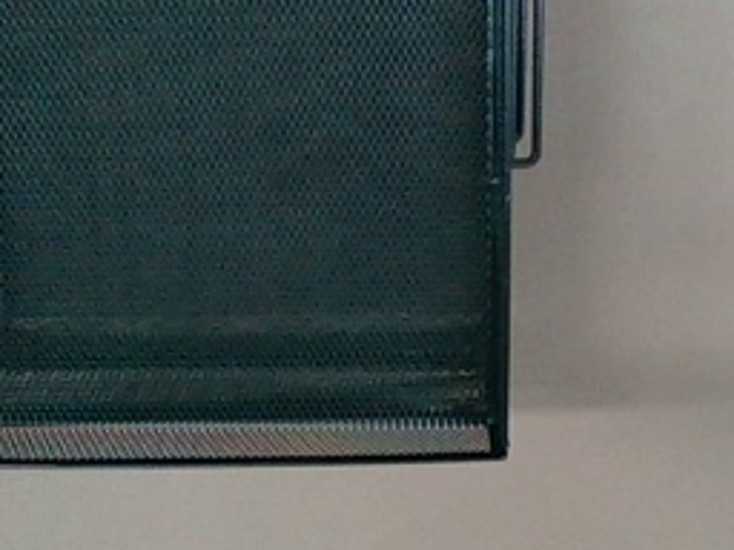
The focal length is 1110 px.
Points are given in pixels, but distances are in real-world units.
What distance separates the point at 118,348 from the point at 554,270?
0.711 ft

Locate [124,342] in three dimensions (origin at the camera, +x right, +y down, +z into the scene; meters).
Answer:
(-0.117, 0.032, 0.554)

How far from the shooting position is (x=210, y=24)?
520 mm

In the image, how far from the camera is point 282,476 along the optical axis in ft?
1.922

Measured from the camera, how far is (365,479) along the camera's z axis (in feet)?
1.916

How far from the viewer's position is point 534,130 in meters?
0.466

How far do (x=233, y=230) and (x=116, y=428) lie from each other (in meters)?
0.136

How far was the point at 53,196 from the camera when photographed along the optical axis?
1.781 ft

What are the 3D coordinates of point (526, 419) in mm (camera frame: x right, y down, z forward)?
(83, 74, 570)

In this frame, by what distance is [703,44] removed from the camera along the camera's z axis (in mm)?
516

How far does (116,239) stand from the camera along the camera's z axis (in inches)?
21.51

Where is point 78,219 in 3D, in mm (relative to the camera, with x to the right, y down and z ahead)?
(-137, -28, 545)

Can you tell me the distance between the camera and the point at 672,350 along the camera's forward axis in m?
0.556

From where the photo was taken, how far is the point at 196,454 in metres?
0.416

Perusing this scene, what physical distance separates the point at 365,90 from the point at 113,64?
0.119 m

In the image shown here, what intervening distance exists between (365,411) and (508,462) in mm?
160

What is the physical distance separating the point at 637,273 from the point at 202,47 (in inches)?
9.38

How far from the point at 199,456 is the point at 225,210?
0.159 metres
